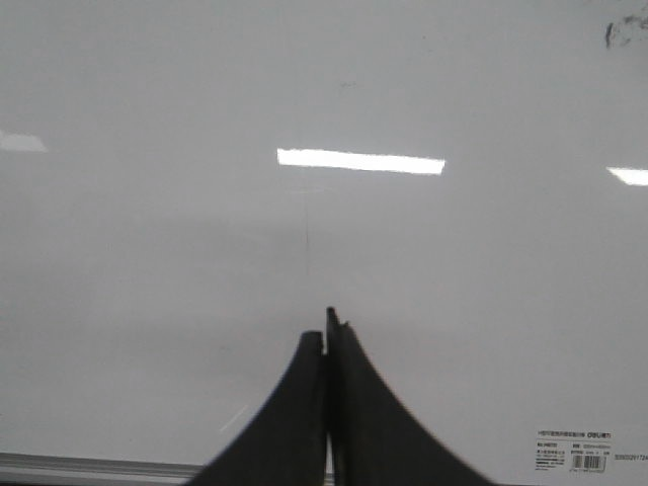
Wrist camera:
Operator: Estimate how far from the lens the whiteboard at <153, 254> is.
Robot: Roughly 30.9 cm from the viewpoint.
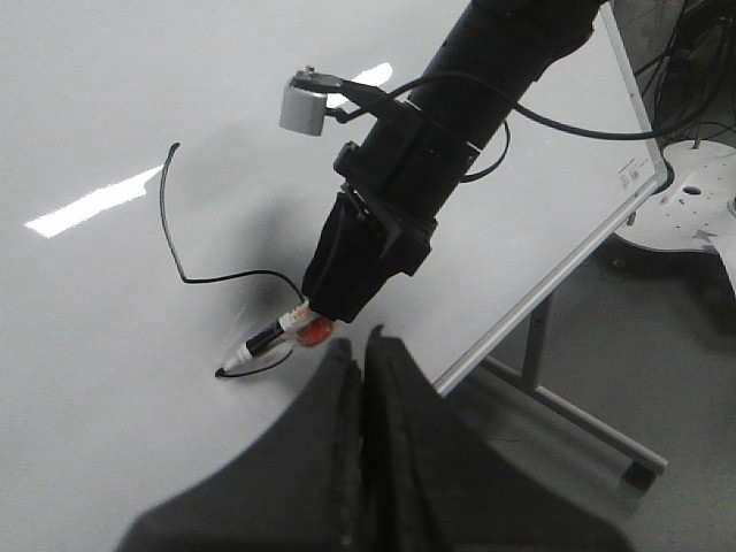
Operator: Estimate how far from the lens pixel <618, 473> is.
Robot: Roughly 122.3 cm from the viewpoint.
